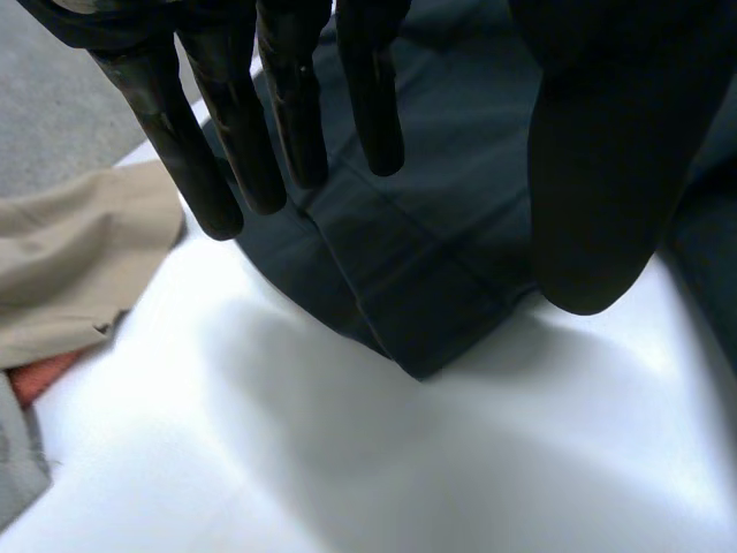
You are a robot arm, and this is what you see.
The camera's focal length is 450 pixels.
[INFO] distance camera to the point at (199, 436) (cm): 17.5
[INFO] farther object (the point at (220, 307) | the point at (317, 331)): point at (220, 307)
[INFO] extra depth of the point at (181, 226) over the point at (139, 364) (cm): 8.6
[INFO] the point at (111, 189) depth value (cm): 34.0
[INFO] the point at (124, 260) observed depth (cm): 27.0
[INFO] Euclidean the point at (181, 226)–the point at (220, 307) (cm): 10.7
